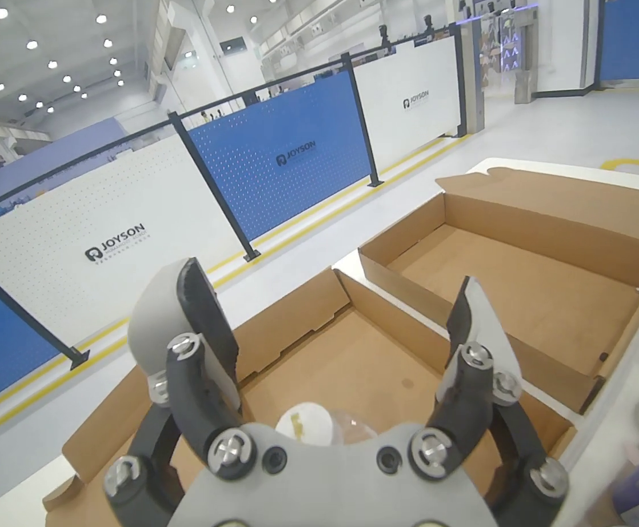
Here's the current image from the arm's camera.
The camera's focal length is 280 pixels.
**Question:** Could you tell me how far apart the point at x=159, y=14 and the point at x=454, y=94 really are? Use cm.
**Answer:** 447

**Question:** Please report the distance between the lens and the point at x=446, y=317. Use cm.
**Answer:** 32

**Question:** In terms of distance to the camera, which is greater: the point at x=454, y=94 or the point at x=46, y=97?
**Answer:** point at x=46, y=97

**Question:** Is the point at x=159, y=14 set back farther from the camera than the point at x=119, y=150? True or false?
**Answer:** True

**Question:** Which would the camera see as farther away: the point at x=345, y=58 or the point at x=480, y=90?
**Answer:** point at x=480, y=90

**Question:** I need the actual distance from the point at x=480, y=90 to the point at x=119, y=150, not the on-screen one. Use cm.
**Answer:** 350

